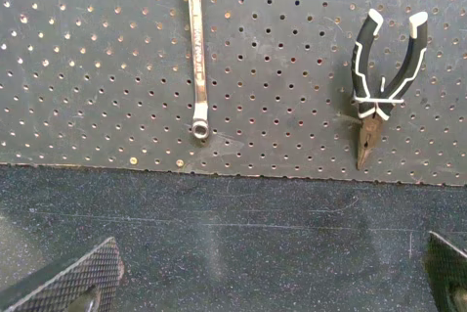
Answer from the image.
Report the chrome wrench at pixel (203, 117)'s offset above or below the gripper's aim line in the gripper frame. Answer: It's 53mm down.
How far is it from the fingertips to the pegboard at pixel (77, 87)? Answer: About 313mm from the pegboard at pixel (77, 87).
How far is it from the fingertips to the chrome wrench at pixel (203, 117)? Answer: About 241mm from the chrome wrench at pixel (203, 117).
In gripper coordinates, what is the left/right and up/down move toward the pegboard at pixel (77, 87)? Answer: The gripper should go 209mm left and 26mm down.
